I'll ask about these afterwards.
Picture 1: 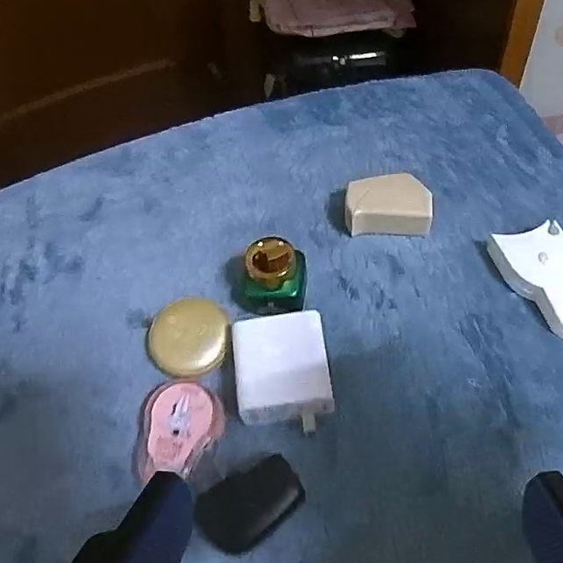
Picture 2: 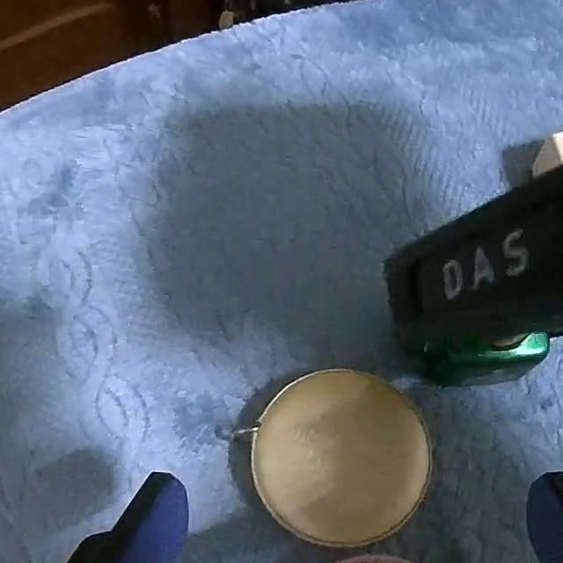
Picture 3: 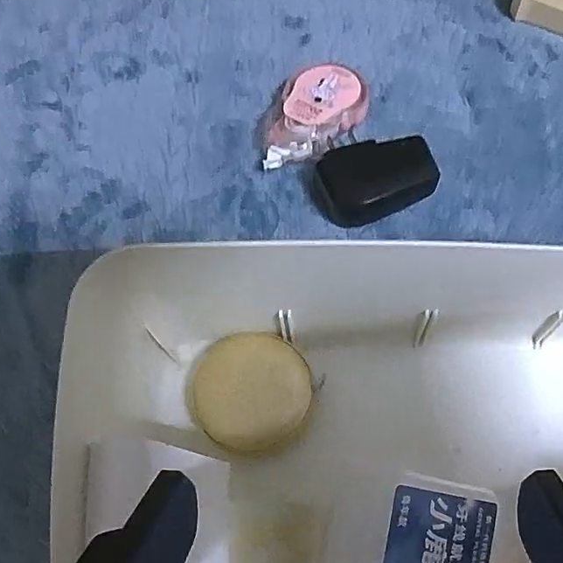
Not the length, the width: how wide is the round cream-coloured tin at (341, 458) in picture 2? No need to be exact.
around 2 inches
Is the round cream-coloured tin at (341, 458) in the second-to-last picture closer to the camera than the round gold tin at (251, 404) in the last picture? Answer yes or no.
yes
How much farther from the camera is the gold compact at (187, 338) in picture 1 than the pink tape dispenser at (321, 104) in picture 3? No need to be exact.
2 inches
